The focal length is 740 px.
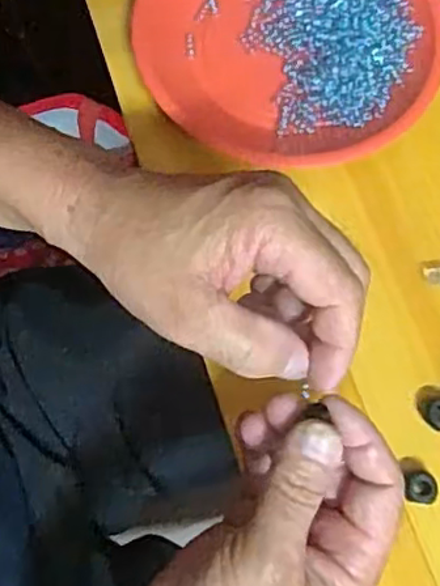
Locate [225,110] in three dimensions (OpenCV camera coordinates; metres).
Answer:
(0.004, -0.119, 0.466)

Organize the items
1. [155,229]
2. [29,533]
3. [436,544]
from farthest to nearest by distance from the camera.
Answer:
[29,533] → [436,544] → [155,229]

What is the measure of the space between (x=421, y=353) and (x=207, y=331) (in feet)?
0.604

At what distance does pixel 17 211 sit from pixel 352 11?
28.1 centimetres

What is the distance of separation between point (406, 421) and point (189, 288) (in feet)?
0.626

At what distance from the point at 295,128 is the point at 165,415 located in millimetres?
201

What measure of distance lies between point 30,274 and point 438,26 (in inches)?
12.16

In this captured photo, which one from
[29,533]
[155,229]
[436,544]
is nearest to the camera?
[155,229]

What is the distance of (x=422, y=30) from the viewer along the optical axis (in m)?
0.471

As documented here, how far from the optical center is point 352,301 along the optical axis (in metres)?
0.298

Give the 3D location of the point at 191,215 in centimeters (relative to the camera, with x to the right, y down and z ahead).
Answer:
(-1.1, -3.1, 29.0)

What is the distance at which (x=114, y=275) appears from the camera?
11.74 inches

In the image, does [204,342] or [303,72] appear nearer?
[204,342]

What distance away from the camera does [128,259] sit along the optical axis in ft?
0.961

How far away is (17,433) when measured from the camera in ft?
1.523

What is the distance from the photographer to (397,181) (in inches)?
17.76

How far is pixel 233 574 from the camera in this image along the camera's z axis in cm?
30.7

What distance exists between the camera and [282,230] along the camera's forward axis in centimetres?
28.9

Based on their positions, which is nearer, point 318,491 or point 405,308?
point 318,491

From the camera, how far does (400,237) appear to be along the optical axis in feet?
1.459

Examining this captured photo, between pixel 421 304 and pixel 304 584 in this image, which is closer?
pixel 304 584

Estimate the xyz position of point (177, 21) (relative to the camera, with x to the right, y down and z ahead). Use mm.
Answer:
(-28, -183, 475)

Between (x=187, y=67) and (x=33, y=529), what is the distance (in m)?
0.301
